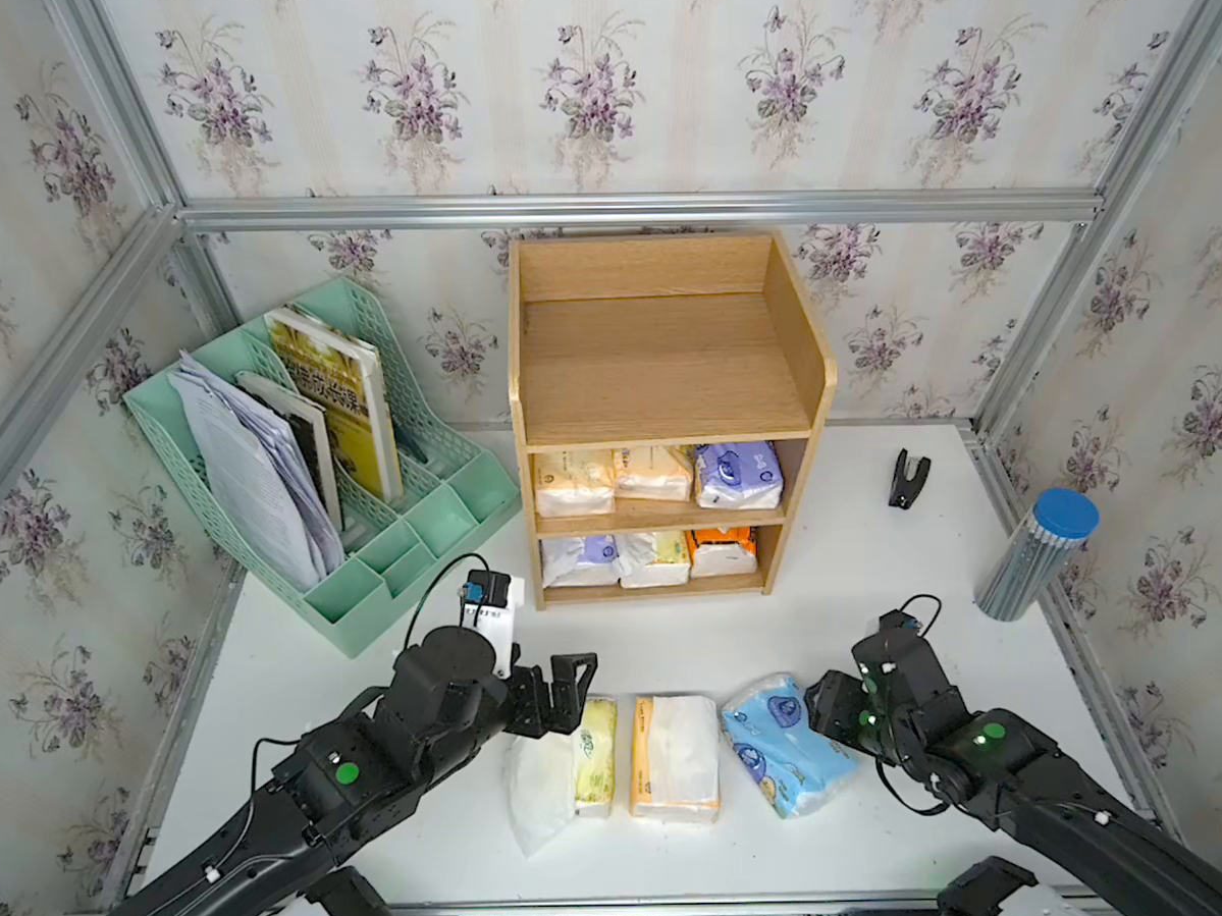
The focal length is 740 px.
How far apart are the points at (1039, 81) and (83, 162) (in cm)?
108.7
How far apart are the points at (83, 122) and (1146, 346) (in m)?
1.271
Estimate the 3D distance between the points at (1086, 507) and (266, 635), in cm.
104.7
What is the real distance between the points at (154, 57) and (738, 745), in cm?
101.8
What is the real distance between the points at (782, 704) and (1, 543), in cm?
83.9
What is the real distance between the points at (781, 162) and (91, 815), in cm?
112.3
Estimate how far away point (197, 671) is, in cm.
101.2
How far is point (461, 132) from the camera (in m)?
0.917
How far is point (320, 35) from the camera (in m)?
0.834
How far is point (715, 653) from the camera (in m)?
0.991
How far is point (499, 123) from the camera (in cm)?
90.8
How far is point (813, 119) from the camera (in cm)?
90.7
